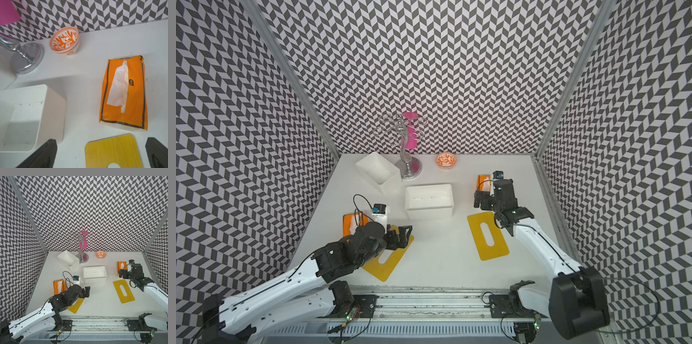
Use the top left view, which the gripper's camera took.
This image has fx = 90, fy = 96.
**Question:** How much more must the gripper move forward for its fingers to be level with the open white tissue box at <53, 110>? Use a full sentence.
**Answer:** The along-axis distance from the fingertips to the open white tissue box at <53, 110> works out to 11.5 cm.

**Question:** Is the open white tissue box at <53, 110> sitting left or right of the fingertips? Use a full sentence.
**Answer:** The open white tissue box at <53, 110> lies to the gripper's left.

